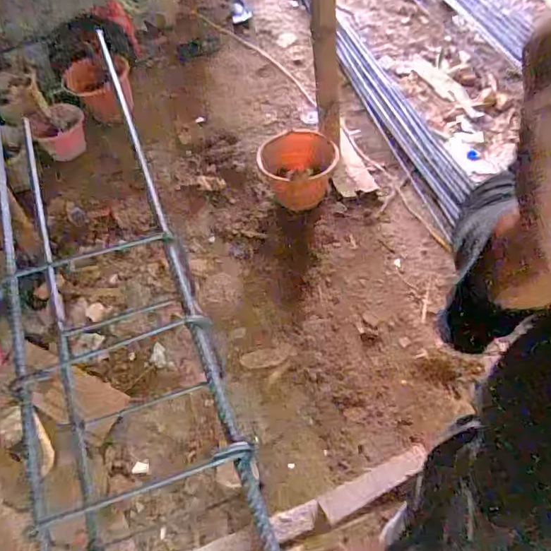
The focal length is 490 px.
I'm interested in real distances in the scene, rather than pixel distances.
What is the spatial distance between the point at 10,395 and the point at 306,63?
1.823 m

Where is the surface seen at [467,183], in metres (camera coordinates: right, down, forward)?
(0.707, -0.339, 1.807)

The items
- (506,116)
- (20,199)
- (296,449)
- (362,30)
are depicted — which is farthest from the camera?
(362,30)

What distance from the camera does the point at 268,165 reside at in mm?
1732

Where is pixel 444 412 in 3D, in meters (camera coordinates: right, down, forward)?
(0.467, 0.377, 1.357)

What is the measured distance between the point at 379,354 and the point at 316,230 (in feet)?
1.655

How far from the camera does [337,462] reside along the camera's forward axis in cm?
132.9

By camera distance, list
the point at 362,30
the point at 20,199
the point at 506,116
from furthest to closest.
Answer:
the point at 362,30 → the point at 506,116 → the point at 20,199

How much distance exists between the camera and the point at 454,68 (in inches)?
89.06

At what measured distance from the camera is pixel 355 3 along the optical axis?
8.305 ft

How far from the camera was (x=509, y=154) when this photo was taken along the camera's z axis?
6.304 feet

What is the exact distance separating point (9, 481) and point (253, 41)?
6.703 feet

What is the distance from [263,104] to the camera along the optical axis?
2.107 metres

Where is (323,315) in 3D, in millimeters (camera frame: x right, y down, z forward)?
(154, 127, 1564)

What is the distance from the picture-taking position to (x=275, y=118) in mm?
2100

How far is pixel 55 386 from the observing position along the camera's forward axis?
1.540m

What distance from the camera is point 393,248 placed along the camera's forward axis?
1.673 m

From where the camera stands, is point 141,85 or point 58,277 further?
point 141,85

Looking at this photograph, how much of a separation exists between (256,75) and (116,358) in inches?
54.83

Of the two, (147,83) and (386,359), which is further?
(147,83)

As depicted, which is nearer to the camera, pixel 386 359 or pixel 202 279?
pixel 386 359

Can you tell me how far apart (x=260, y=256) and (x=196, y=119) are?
0.722 metres

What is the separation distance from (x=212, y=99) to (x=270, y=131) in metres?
0.281
